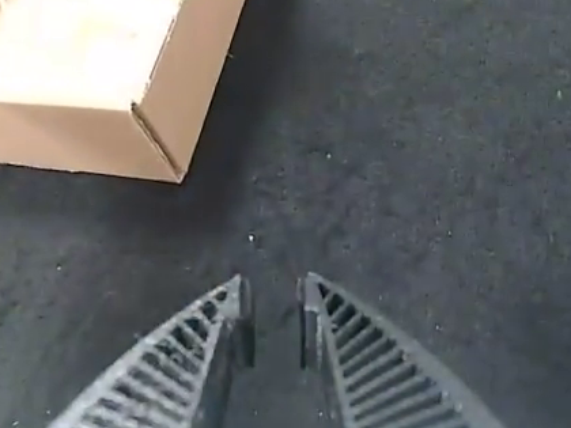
The distance from the camera to the point at (7, 305) is 234 mm.
The distance between the lens and the point at (307, 80) is 249 mm.
Between the point at (445, 386) and the point at (529, 208), the one that lies farther from the camera is the point at (529, 208).
